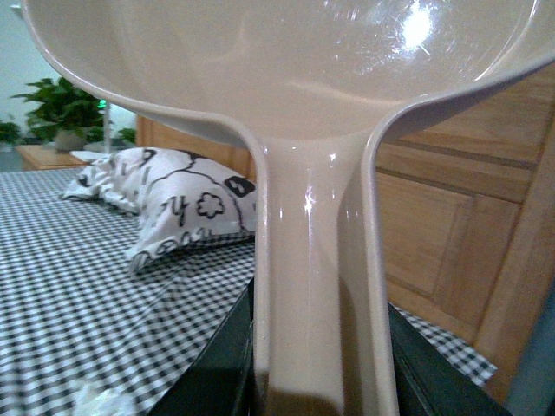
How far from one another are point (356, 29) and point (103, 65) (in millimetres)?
118

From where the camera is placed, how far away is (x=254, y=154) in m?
0.087

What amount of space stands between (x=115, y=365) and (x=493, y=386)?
60.5 centimetres

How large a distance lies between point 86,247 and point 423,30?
827 mm

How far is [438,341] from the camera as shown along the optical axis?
61.5 cm

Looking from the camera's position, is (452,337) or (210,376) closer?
(210,376)

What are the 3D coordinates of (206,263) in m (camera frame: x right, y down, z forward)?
(-0.159, 0.114, 0.784)

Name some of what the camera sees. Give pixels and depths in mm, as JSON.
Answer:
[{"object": "pillow", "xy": [173, 203], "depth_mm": 689}, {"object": "trash", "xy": [98, 400], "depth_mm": 403}, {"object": "beige dustpan", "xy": [287, 69], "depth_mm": 166}]

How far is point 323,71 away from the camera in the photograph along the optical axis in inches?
6.40

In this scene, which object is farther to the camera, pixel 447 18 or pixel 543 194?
pixel 543 194

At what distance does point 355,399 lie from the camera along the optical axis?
74mm

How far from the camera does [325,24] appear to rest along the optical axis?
166 millimetres

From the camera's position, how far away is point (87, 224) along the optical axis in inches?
35.85

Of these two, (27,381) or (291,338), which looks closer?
(291,338)

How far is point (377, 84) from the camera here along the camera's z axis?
156 millimetres

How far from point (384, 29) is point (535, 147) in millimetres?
501

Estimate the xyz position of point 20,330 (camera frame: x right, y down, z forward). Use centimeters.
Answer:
(-37.4, 17.2, 50.0)

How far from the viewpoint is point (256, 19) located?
6.78 inches
